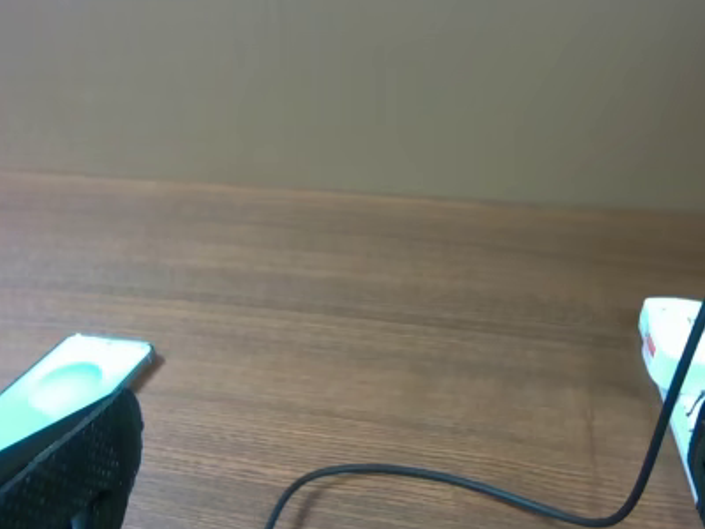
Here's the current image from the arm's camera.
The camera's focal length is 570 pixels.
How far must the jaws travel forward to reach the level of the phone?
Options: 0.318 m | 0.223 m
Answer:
0.223 m
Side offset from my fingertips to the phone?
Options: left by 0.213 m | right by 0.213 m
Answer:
left by 0.213 m
